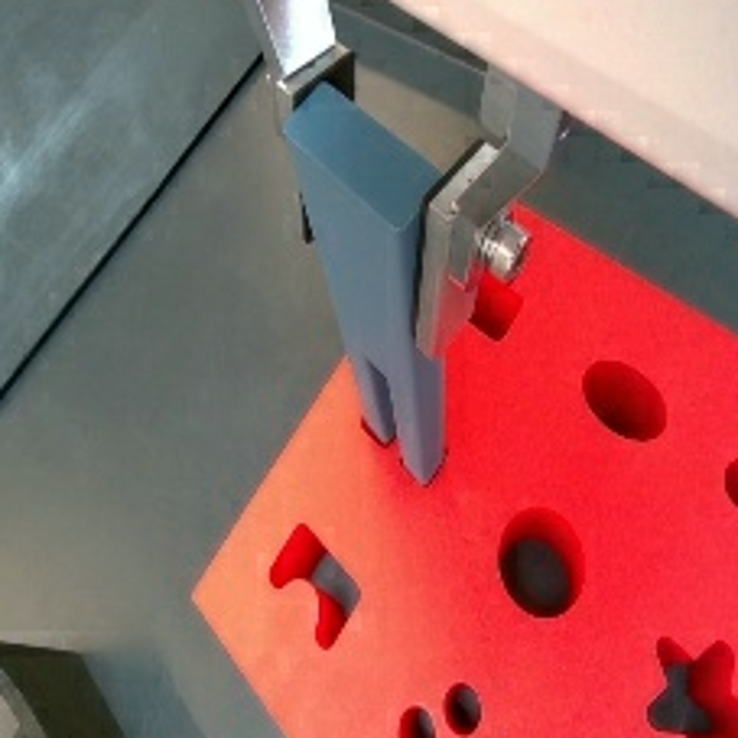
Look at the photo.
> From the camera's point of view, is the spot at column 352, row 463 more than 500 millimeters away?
Nope.
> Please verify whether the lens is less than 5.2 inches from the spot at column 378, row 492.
Nope.
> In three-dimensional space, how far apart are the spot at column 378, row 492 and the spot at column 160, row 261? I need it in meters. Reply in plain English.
The real-world distance between the spot at column 378, row 492 and the spot at column 160, row 261 is approximately 0.243 meters.
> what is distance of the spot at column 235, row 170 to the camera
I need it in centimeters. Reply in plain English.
The distance between the lens and the spot at column 235, row 170 is 39.9 centimeters.
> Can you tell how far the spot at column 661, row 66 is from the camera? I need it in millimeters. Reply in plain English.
The spot at column 661, row 66 appears at a camera distance of 66 millimeters.
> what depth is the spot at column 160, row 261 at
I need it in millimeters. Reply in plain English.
The spot at column 160, row 261 sits 384 millimeters from the camera.
